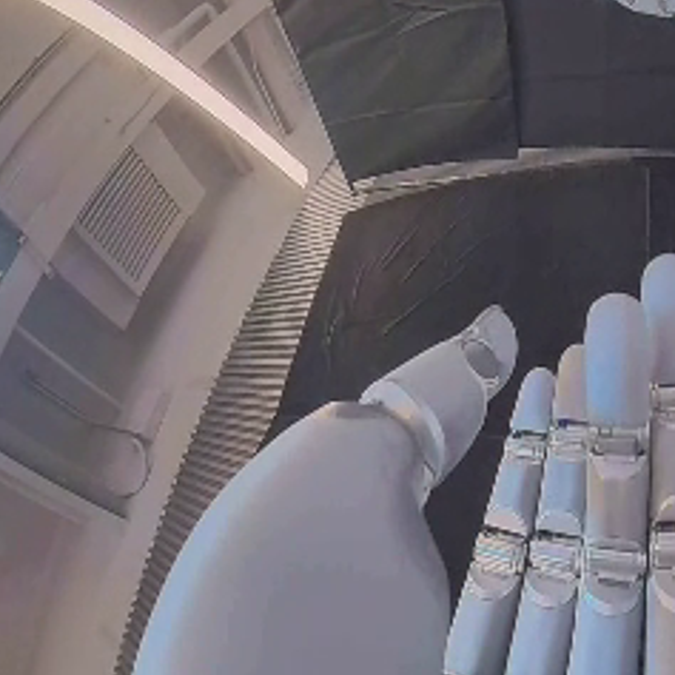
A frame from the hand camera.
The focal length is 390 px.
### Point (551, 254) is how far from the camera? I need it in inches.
35.3 in.

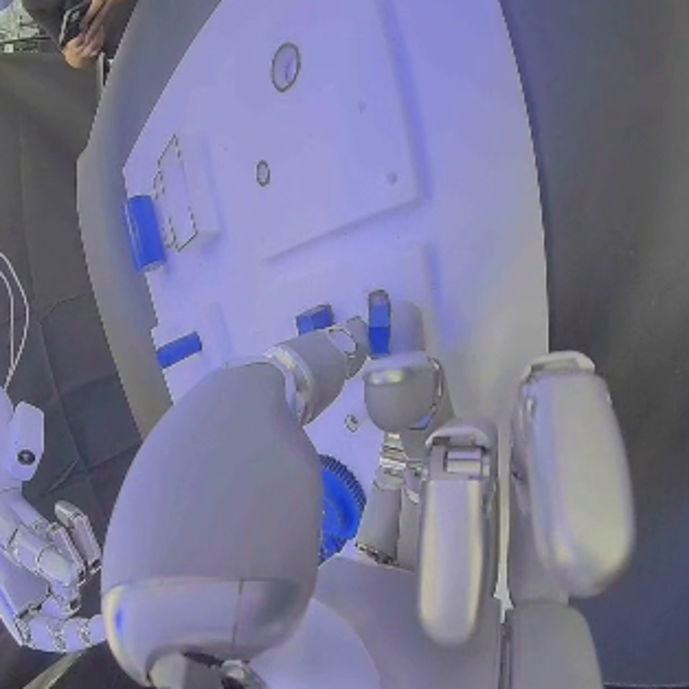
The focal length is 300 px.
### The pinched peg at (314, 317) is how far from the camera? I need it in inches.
6.1 in.

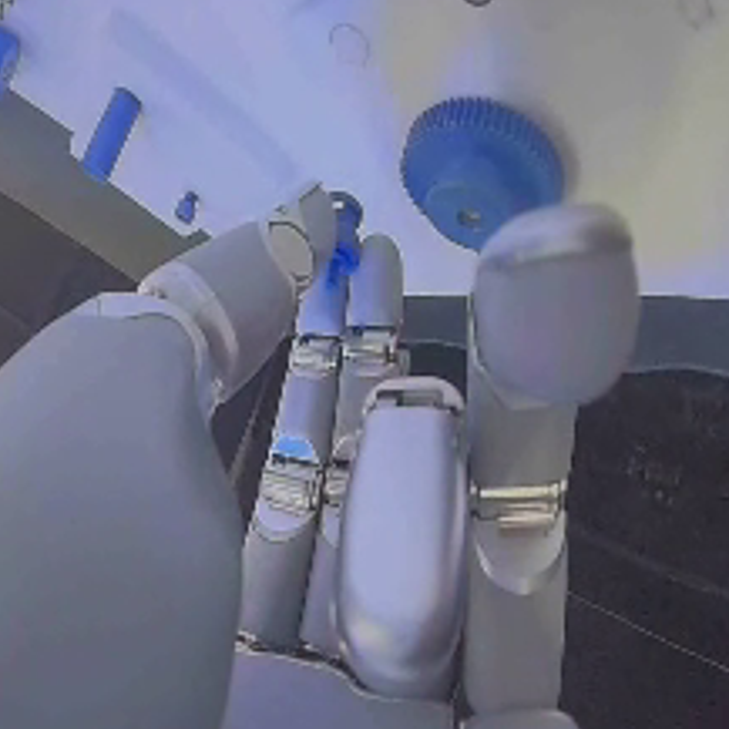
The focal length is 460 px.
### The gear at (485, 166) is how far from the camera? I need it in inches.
5.9 in.

